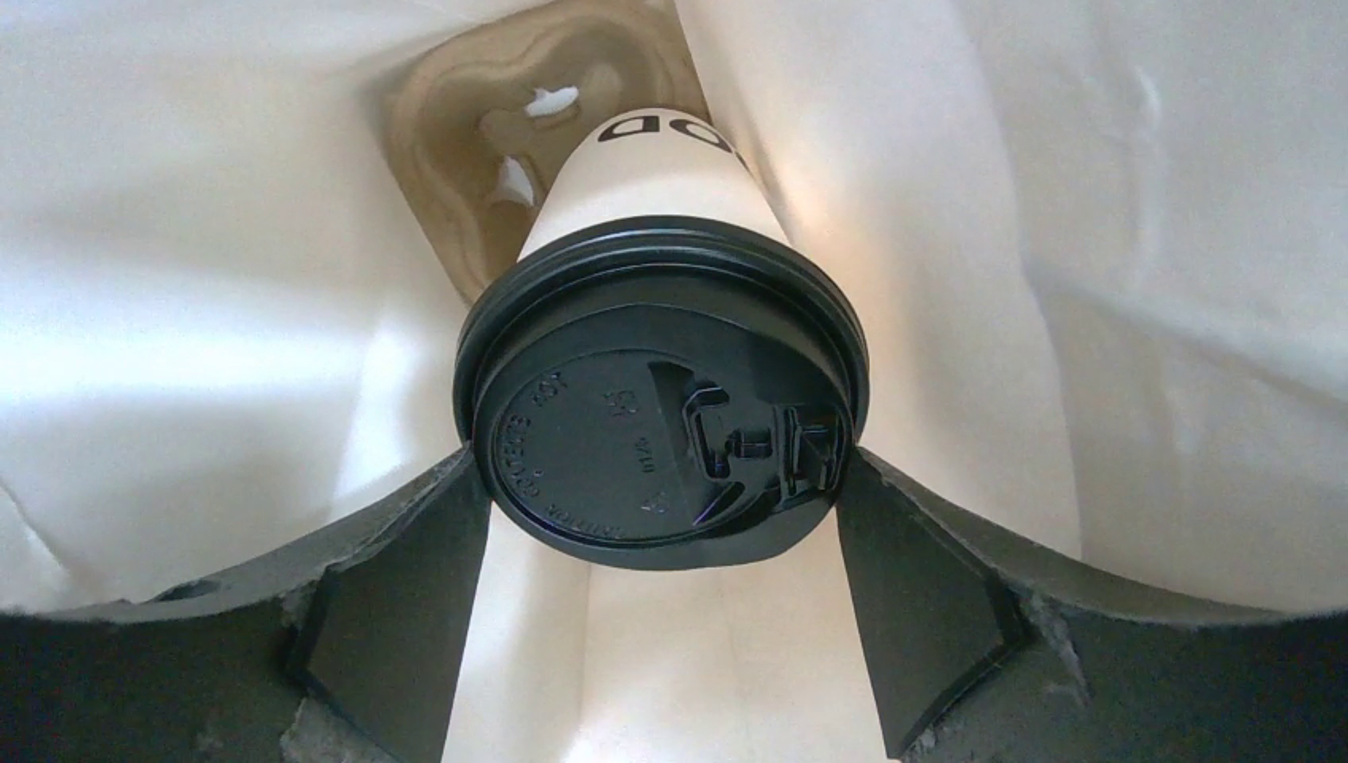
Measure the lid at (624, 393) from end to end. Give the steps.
Actual size ≈ 8.3 cm
Edge pixels: (455, 393), (863, 393)
Size in pixels = 863 - 455 = 408 px
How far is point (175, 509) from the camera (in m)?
0.231
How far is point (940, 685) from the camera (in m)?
0.092
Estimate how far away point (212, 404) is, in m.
0.236
